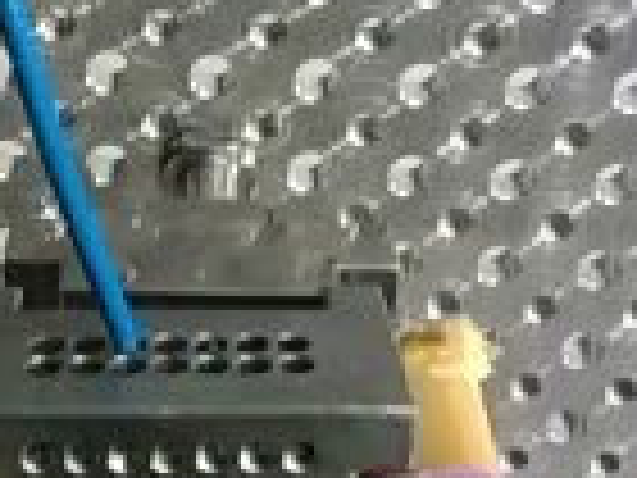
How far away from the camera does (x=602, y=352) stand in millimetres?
320

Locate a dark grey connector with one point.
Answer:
(166,389)

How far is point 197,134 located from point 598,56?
0.265ft

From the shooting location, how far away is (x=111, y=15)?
0.263m

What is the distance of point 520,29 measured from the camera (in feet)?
0.898

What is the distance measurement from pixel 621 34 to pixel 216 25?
0.080m

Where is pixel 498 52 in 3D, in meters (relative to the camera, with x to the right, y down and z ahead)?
(0.035, -0.037, 0.276)

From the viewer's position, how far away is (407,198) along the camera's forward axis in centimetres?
29.2

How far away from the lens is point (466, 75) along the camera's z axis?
27.8 centimetres

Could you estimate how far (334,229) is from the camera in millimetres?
295

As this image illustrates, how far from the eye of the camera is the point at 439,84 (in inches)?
10.97

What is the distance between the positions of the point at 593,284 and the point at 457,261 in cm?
3.2

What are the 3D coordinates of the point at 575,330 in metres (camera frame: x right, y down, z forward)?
(0.057, 0.020, 0.315)

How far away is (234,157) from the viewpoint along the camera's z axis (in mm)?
277
